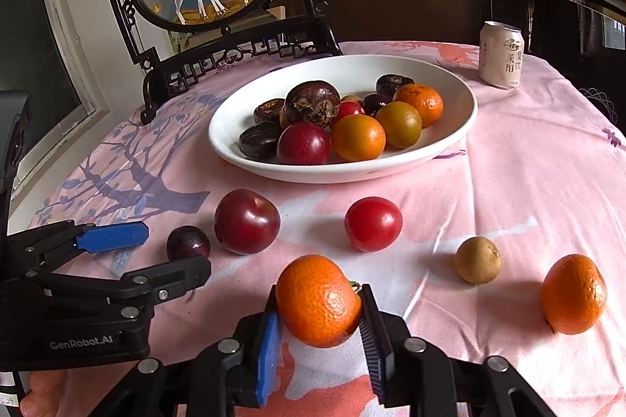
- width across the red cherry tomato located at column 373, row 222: 0.03 m
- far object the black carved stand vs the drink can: the black carved stand
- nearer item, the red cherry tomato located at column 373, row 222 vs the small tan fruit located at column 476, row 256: the small tan fruit
